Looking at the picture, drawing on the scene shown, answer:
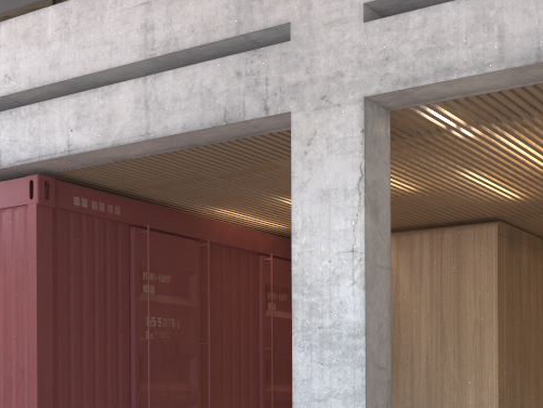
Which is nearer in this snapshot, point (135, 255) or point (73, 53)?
point (73, 53)

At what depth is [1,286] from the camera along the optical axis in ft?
25.3

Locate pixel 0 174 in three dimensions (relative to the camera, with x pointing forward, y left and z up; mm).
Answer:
(7899, 2147, 206)

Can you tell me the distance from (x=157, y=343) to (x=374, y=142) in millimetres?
3386

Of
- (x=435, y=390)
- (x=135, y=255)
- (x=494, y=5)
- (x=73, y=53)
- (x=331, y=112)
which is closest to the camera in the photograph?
(x=494, y=5)

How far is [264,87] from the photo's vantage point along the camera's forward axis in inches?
249

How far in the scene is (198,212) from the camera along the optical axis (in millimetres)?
9348

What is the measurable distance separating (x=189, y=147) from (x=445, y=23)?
2187 mm

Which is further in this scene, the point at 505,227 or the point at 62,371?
the point at 505,227

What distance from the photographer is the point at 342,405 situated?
560 cm

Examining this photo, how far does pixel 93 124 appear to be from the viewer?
7180 mm

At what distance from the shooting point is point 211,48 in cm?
675

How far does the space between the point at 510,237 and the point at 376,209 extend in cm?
423

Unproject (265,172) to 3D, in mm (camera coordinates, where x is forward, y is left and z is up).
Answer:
(7766, 44, 236)

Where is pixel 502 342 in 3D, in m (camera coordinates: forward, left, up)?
(9.30, -2.30, -1.35)

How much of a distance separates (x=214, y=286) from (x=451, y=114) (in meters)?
3.71

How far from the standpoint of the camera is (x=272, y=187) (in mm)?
8327

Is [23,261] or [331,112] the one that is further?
[23,261]

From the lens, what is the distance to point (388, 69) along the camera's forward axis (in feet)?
19.1

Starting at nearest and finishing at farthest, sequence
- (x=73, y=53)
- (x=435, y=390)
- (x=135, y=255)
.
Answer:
(x=73, y=53) < (x=135, y=255) < (x=435, y=390)

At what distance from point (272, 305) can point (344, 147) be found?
4.14 meters

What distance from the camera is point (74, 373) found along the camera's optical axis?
764cm

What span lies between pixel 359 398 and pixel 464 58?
2020mm
